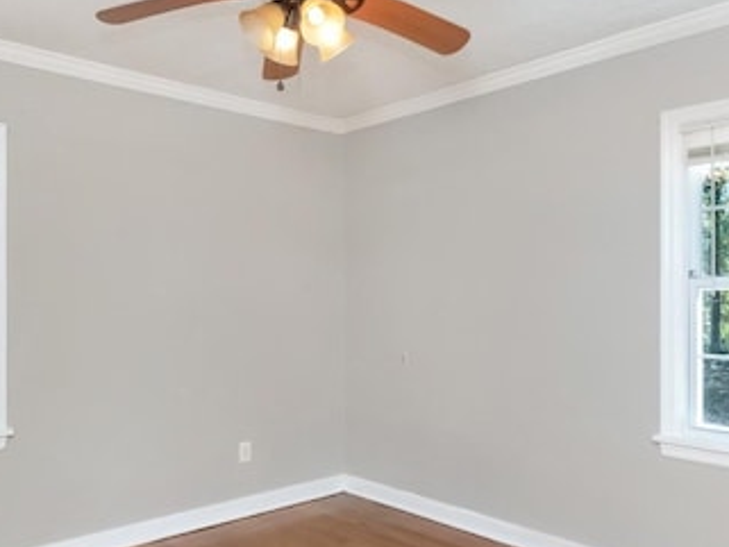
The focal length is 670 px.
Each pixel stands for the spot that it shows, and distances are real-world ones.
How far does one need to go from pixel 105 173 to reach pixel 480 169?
2.03 metres

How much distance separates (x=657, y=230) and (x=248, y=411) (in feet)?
8.18

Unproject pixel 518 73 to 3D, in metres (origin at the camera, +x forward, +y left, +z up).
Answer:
(3.57, -0.80, 1.04)

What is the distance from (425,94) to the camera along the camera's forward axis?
13.1 feet

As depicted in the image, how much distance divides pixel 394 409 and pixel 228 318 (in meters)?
1.19

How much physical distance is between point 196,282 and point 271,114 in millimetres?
1169

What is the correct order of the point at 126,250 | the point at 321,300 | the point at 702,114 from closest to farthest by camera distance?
the point at 702,114
the point at 126,250
the point at 321,300

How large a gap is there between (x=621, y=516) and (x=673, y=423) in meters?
0.52

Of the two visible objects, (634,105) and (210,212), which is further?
(210,212)

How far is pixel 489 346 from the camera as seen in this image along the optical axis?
3748 mm

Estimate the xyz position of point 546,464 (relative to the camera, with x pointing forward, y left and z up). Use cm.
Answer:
(346, -93, -98)

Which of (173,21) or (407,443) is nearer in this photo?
(173,21)

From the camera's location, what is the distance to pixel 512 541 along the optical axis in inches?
141

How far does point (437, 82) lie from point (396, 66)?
0.37 meters

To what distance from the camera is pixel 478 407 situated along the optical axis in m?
3.79

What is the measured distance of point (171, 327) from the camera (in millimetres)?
3752

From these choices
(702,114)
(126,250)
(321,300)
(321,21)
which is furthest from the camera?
(321,300)

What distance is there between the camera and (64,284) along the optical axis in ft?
11.0

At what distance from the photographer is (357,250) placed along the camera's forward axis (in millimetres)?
4541

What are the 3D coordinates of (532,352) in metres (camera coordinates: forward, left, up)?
(3.54, -0.88, -0.42)

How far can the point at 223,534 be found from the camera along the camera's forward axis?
3704mm

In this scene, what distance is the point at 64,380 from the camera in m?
3.34

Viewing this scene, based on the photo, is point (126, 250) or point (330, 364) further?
point (330, 364)
